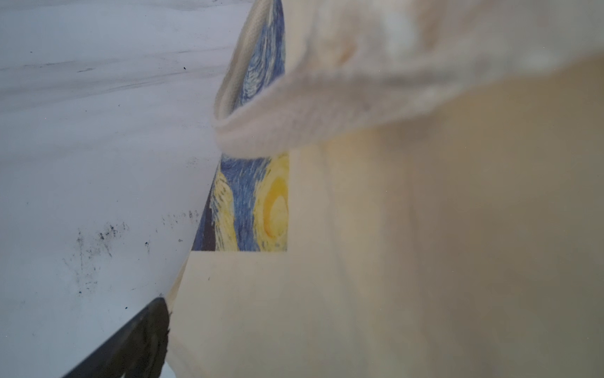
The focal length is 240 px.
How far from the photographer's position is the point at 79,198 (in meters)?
0.219

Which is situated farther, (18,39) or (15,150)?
(18,39)

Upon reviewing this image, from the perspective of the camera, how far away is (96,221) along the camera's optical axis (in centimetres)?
21.9

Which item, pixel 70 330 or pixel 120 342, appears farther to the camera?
pixel 70 330

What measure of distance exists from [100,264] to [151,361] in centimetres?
18.6

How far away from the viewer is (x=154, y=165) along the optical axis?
0.837ft

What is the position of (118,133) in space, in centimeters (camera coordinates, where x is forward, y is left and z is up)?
(24.9, 20.7, 5.8)

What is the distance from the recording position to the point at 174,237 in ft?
0.800

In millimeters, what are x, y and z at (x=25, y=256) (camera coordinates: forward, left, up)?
(192, 240, -55)

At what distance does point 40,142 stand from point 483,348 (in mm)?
360

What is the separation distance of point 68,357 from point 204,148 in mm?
213

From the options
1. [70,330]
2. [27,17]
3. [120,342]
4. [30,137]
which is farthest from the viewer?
[27,17]

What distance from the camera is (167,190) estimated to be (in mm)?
254

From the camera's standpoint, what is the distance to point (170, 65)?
29.9cm

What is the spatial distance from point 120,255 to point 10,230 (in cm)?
8.9

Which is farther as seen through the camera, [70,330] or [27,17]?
[27,17]

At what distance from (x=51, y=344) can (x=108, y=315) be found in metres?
0.040

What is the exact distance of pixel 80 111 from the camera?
0.240 meters

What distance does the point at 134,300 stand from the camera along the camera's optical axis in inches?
8.47

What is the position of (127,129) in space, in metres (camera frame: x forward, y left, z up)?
(0.255, 0.200, 0.064)

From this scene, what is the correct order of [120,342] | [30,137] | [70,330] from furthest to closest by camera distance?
[30,137], [70,330], [120,342]

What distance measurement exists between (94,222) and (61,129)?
0.337 feet

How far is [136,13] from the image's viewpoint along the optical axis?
0.301 metres
